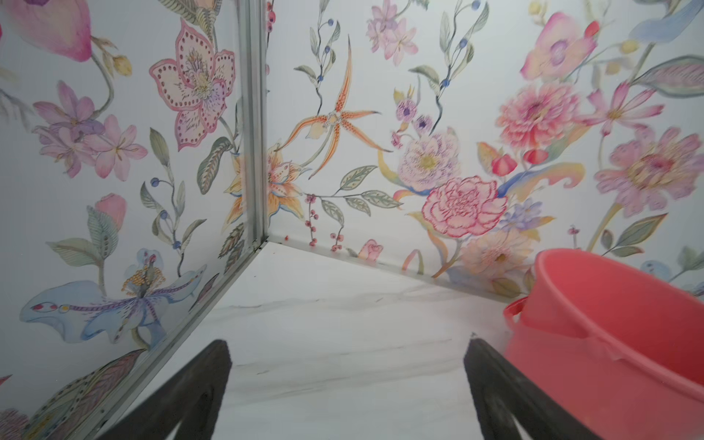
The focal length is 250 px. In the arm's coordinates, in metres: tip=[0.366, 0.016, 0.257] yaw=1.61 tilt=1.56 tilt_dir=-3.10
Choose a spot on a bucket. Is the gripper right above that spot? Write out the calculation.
Bucket: at (607, 343)
Where the gripper would land: below the image
Gap right in the image ≈ 0.255 m
Gap up in the image ≈ 0.092 m
Image right, in the arm's axes = (cos(yaw), sin(yaw)) = (cos(1.61), sin(1.61)) = (-0.039, 0.999)
Image up, in the arm's axes = (-sin(yaw), cos(yaw)) = (-0.999, -0.039)
Move = gap right × image right + gap up × image up = 0.255 × (-0.039, 0.999) + 0.092 × (-0.999, -0.039) = (-0.102, 0.251) m
Target = tip + move = (0.366, 0.016) + (-0.102, 0.251) = (0.264, 0.267) m
Length of the move = √((-0.102)² + 0.251²) = 0.271 m
Lined up (within 0.02 m)? 0.271 ≥ 0.02, so no
